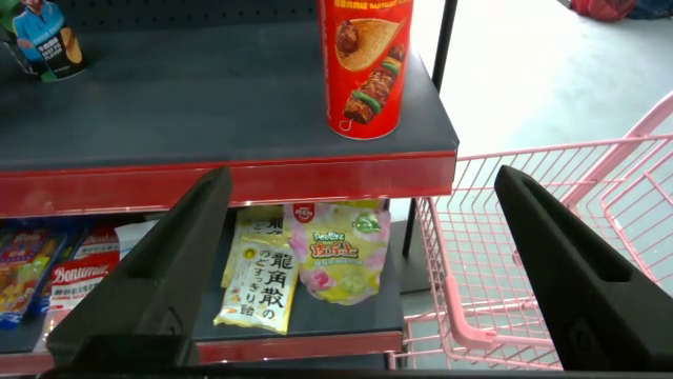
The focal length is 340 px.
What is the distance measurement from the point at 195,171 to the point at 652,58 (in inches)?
122.69

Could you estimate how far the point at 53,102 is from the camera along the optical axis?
13.75 inches

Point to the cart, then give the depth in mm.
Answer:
[469,335], 395 mm

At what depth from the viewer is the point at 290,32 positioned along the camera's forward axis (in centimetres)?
45.8

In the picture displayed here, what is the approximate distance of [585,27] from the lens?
2.510m

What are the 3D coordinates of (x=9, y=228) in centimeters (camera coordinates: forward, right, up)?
(71.5, -69.4, -7.6)

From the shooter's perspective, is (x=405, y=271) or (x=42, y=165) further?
(x=405, y=271)

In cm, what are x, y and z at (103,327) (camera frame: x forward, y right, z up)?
(6.6, -4.5, -2.6)

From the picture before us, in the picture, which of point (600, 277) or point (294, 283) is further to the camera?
point (294, 283)

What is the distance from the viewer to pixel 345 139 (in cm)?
29.7

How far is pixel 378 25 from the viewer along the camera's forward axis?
226mm

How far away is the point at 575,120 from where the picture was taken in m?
1.880

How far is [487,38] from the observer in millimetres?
2433

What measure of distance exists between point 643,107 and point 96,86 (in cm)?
259.9

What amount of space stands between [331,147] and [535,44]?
2719mm

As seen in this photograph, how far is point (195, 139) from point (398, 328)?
50.7cm

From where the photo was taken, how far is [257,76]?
1.246 feet

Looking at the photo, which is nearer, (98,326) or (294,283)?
(98,326)
